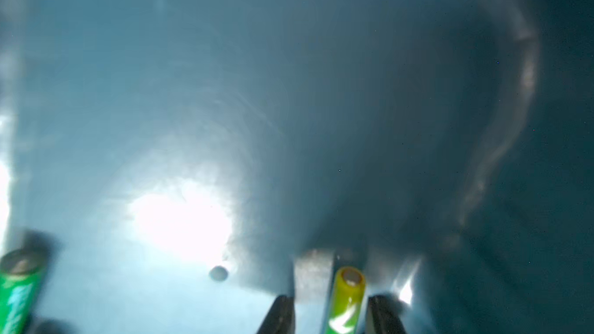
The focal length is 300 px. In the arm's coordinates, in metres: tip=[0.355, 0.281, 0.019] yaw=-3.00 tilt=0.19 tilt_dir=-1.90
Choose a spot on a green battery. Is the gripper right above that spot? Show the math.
Green battery: pixel (339, 332)
Spot straight below the gripper: (323, 304)
Offset right in the picture ≈ 0.005 m
Offset up in the picture ≈ -0.007 m
Picture right, in the arm's axes = (cos(yaw), sin(yaw)) = (cos(-3.00), sin(-3.00)) = (-0.990, -0.141)
Picture up, in the arm's axes = (-sin(yaw), cos(yaw)) = (0.141, -0.990)
Move = offset right × picture right + offset up × picture up = 0.005 × (-0.990, -0.141) + (-0.007) × (0.141, -0.990) = (-0.006, 0.006) m
Target = tip + move = (0.355, 0.281) + (-0.006, 0.006) = (0.349, 0.287) m
Length of the move = √((-0.006)² + 0.006²) = 0.008 m
Lined up (within 0.02 m)? 0.008 < 0.02, so yes
